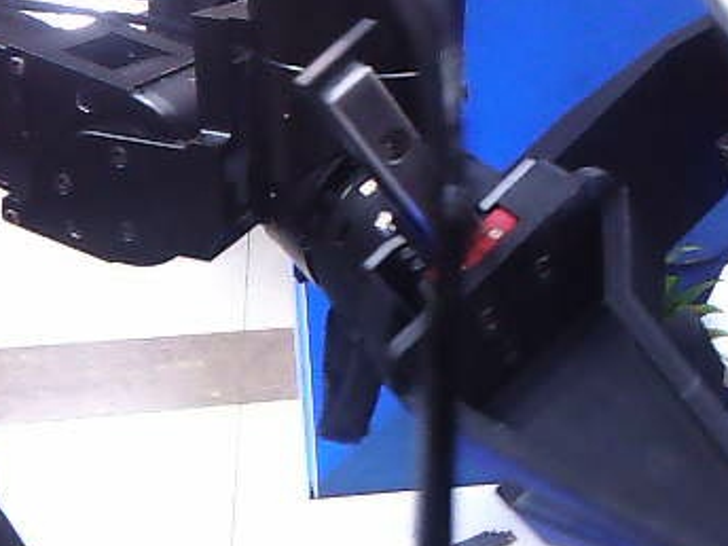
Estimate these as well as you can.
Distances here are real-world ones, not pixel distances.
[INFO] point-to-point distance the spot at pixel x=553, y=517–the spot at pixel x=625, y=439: 26 millimeters.
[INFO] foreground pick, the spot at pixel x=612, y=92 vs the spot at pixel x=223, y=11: The spot at pixel x=612, y=92.
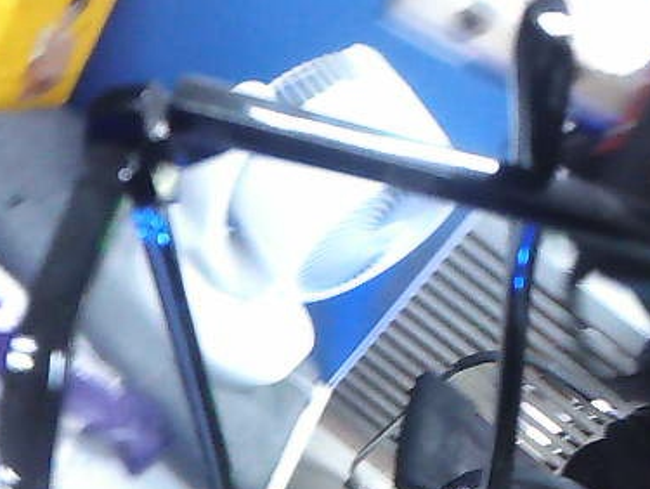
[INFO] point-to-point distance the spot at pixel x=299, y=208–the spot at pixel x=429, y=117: 231 millimeters.
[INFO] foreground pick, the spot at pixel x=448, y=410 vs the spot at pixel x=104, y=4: The spot at pixel x=104, y=4.
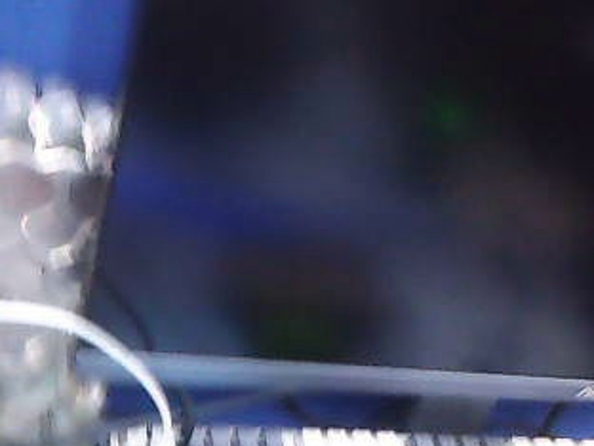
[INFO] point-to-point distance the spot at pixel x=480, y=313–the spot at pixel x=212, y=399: 222 millimeters.
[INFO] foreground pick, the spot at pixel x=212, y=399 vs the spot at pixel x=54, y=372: The spot at pixel x=54, y=372.
